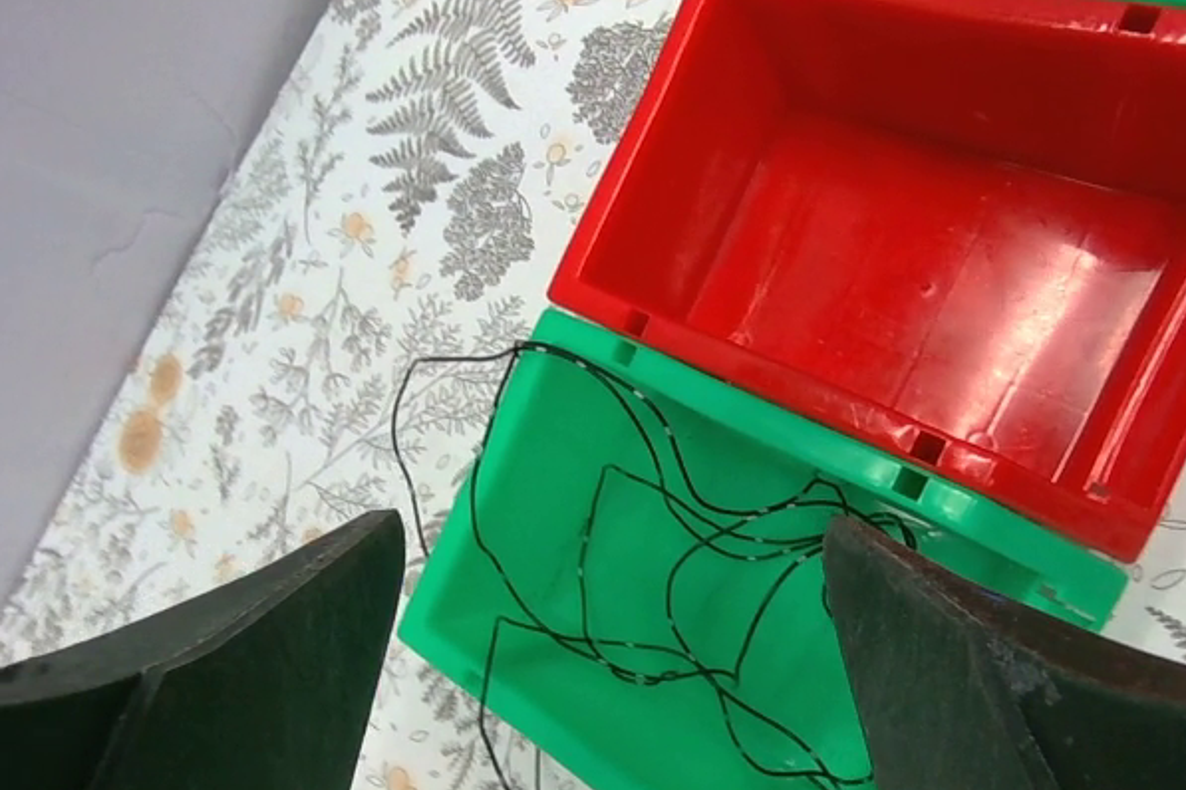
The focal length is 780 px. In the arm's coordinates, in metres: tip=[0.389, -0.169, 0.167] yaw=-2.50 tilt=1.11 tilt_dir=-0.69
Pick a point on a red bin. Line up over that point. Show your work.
Red bin: pixel (932, 239)
Spot straight below the gripper: (791, 557)
Error right in the image ~ 0.054 m
Error up in the image ~ 0.108 m
Image right, in the arm's axes = (cos(yaw), sin(yaw)) = (cos(-2.50), sin(-2.50)) = (-0.801, -0.598)
Image up, in the arm's axes = (-sin(yaw), cos(yaw)) = (0.598, -0.801)
Move = error right * image right + error up * image up = 0.054 * (-0.801, -0.598) + 0.108 * (0.598, -0.801) = (0.021, -0.119) m
Goal = tip + move = (0.389, -0.169) + (0.021, -0.119) = (0.410, -0.288) m
Distance to move = sqrt(0.021**2 + (-0.119)**2) = 0.121 m
Lined up before moving (within 0.02 m)? 0.121 >= 0.02, so no
